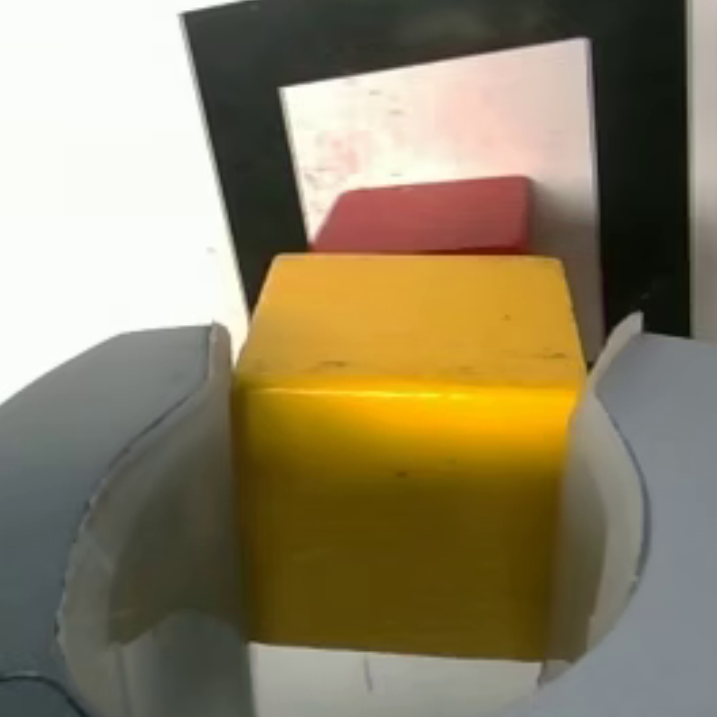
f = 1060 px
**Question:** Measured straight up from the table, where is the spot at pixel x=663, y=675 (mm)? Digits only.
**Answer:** 170

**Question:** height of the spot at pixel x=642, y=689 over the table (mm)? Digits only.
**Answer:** 171

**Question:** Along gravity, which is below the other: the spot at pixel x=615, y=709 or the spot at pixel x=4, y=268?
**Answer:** spot at pixel x=4, y=268

